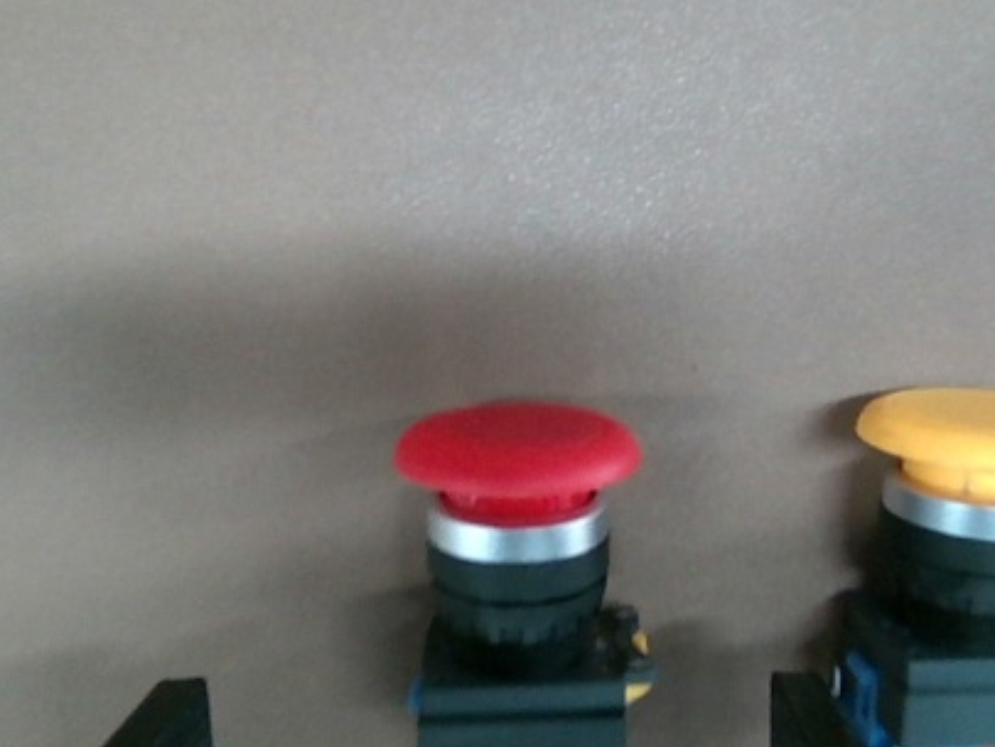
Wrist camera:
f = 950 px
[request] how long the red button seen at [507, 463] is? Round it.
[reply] around 4 cm
